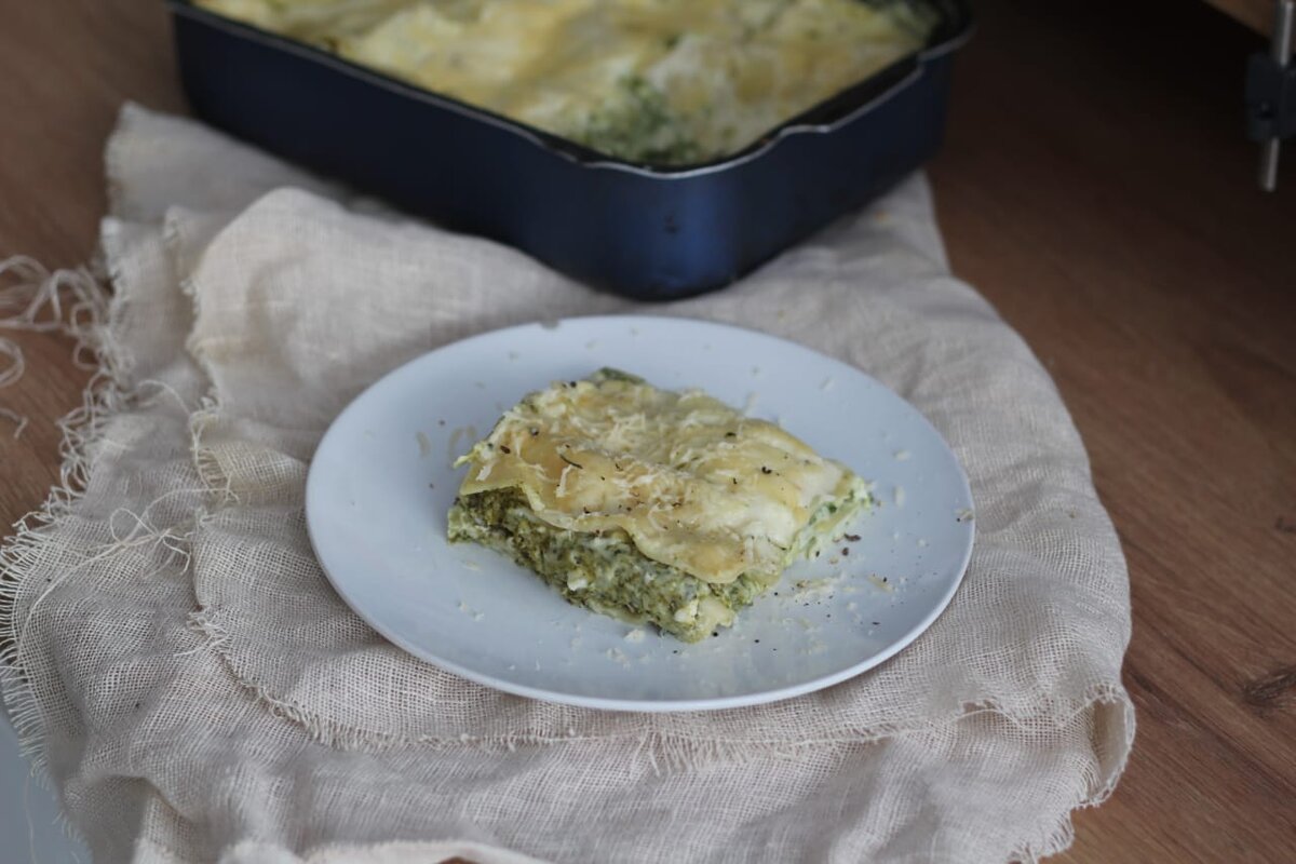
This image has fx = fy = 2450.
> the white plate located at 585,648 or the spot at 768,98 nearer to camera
The white plate located at 585,648 sits closer.
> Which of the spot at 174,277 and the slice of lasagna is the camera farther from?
It would be the spot at 174,277.
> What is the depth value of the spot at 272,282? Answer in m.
About 0.907m from the camera.
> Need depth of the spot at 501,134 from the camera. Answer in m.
It's 0.909m away.
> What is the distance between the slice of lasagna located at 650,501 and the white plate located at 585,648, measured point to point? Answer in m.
roughly 0.049m
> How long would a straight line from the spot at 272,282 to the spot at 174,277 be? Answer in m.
My estimate is 0.048m.
